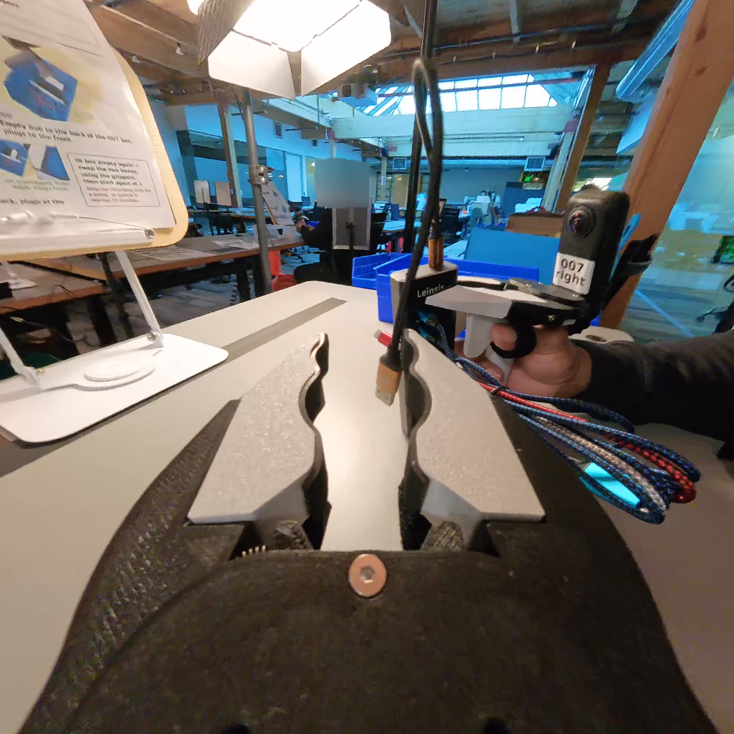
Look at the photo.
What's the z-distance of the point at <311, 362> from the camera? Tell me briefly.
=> Depth: 4.4 in.
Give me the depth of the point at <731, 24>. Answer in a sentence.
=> The point at <731, 24> sits about 41.5 in away.
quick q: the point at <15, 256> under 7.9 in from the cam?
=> no
